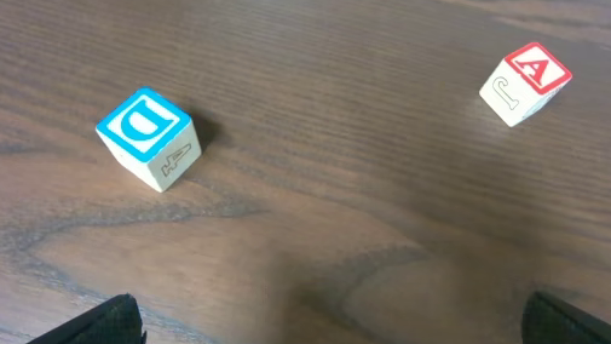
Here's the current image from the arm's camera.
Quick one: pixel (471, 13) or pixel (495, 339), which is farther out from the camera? pixel (471, 13)
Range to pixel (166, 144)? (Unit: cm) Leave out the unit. 17.0
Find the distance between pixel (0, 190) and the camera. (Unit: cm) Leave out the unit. 18.5
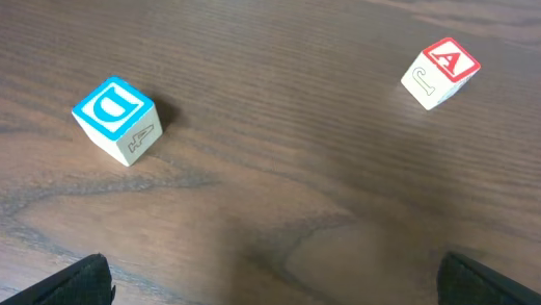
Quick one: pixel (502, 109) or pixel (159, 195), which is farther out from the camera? pixel (502, 109)
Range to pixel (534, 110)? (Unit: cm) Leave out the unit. 24.3
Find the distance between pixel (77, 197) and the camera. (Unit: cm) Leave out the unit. 17.5
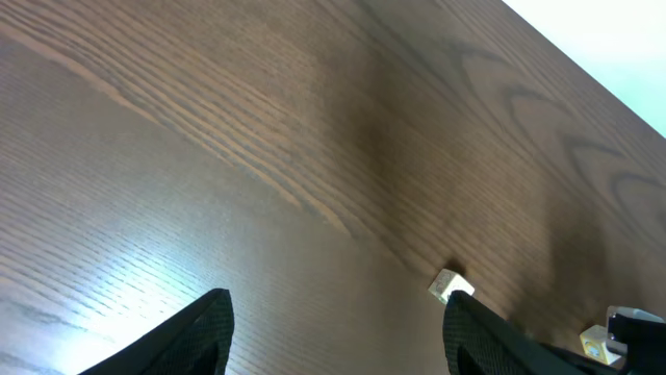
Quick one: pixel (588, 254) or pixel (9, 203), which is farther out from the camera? pixel (588, 254)
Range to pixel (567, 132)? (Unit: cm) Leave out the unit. 44.4
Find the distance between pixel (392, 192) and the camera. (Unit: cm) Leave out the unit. 37.8
